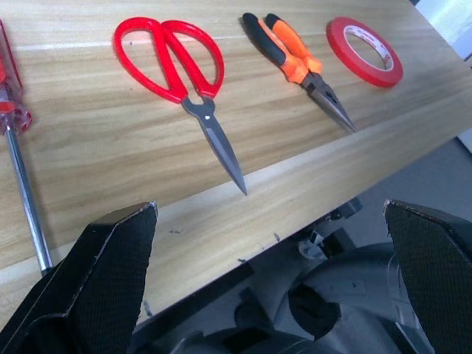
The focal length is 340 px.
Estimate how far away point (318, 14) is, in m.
0.447
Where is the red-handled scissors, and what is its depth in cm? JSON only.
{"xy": [162, 31], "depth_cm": 27.6}
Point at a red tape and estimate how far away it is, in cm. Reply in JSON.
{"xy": [341, 25], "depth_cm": 43.5}
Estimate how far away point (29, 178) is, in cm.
18.7
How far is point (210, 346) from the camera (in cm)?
33.0
